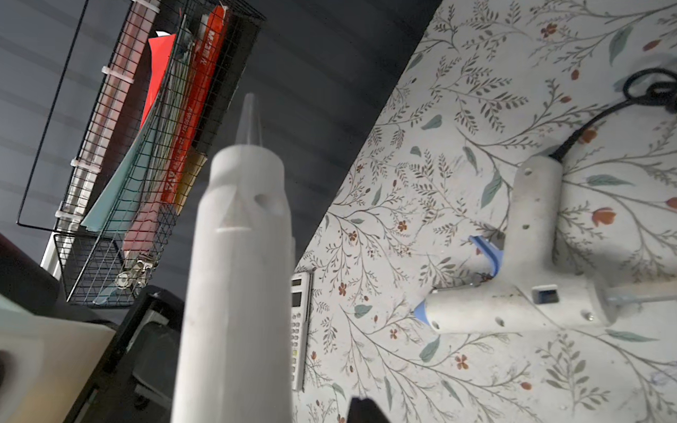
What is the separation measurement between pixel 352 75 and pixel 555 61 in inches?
11.80

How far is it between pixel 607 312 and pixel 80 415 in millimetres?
332

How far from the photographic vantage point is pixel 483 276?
1.276 feet

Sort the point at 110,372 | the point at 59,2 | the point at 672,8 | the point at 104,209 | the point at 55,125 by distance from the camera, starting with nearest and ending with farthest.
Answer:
the point at 110,372, the point at 104,209, the point at 672,8, the point at 59,2, the point at 55,125

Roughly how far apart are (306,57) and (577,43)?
0.337 m

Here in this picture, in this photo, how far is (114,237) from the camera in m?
0.343

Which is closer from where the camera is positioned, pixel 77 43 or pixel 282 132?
pixel 77 43

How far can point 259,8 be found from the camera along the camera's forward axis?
0.498 m

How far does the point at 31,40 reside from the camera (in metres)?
0.383

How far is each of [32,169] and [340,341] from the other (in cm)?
48.0

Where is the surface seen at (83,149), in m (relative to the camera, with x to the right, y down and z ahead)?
(-0.345, -0.078, 0.430)

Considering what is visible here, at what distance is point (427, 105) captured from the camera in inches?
20.51

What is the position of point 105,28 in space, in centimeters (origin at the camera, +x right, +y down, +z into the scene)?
(-30.0, -22.0, 41.5)

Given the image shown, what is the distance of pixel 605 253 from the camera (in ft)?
1.068

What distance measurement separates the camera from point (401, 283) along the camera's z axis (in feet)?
1.518

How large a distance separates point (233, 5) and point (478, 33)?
315 mm

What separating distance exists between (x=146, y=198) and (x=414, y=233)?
1.053 ft

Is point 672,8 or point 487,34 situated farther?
point 487,34

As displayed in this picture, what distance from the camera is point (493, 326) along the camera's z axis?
1.104 feet

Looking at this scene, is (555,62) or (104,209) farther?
(555,62)

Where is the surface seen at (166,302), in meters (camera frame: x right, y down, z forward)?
(-0.076, 0.038, 0.146)

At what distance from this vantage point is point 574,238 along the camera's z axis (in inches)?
13.57

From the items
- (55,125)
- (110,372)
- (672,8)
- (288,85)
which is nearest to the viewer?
(110,372)
